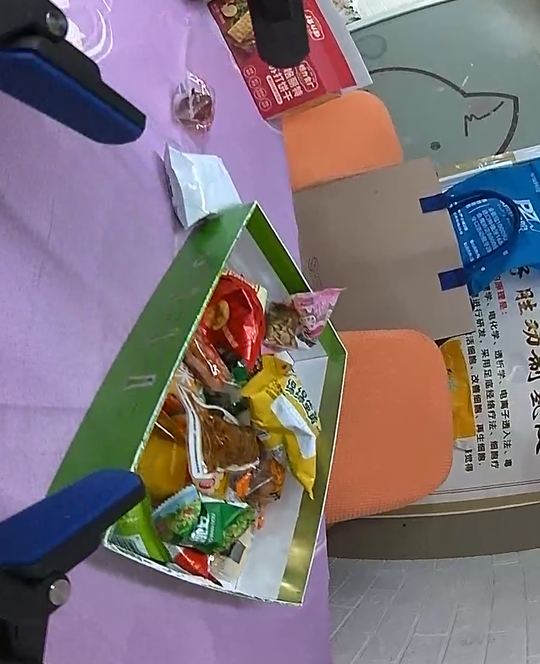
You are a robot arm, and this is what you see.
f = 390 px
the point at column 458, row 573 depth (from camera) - 74.6 centimeters
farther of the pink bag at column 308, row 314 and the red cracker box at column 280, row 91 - the red cracker box
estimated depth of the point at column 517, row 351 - 85.9 centimeters
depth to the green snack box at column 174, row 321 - 23.3 centimeters
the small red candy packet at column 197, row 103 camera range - 32.7 centimeters
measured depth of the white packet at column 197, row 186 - 31.0 centimeters
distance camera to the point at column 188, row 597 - 24.9 centimeters
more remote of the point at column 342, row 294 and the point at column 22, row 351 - the point at column 342, row 294
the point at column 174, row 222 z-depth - 31.8 centimeters
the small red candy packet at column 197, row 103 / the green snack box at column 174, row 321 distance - 23.5 centimeters
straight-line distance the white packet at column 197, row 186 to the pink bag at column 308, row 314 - 14.5 centimeters
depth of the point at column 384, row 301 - 81.8 centimeters
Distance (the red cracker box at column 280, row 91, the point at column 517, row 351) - 82.7 centimeters
